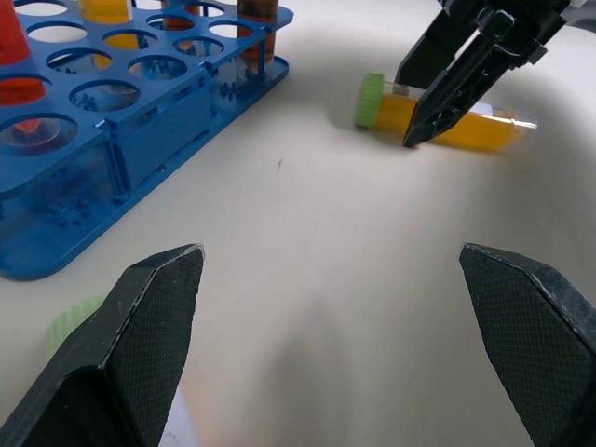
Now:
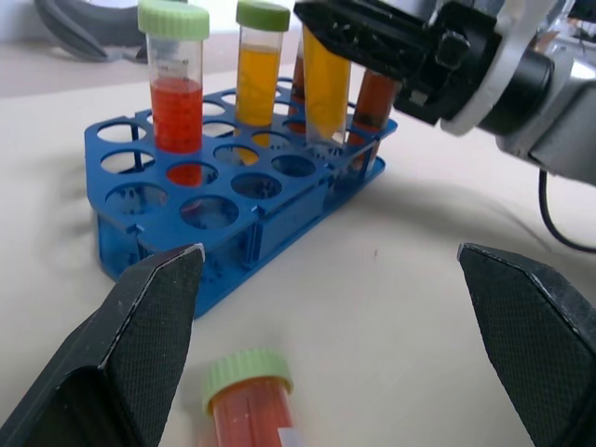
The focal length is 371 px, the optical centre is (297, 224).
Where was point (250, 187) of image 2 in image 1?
[103, 100]
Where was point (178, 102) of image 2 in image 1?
out of view
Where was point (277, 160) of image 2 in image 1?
[137, 63]
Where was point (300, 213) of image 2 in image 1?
[179, 127]
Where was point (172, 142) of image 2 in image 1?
out of view
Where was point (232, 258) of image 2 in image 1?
[97, 192]
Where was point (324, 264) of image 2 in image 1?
[219, 183]
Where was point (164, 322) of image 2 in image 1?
on the gripper
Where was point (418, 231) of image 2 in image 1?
[328, 133]
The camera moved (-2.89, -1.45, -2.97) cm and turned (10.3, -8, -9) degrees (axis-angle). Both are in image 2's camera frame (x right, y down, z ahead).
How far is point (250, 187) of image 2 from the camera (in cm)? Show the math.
In image 1: (103, 100)
Lens distortion: small
Without the rotation = (103, 100) rotated by (-10.3, 8, 9) degrees = (186, 153)
Shift in x = 186 - 250 = -64 px
Pixels from centre = 186 - 297 = -111 px
Depth = (focal length * move right - pixels from centre * move ahead) / shift = (371 * (-2.89) - (-111) * (-2.97)) / (-64) = (-1072.19 - 329.67) / (-64) = -1401.86 / (-64) = 21.9 cm
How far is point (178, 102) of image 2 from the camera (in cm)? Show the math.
In image 1: out of view, so can't triangulate
Estimated depth ≈ 20.1 cm
